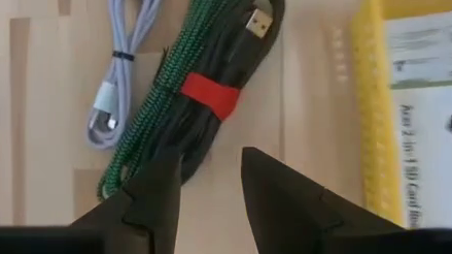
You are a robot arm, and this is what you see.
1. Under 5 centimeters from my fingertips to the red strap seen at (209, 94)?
Nope.
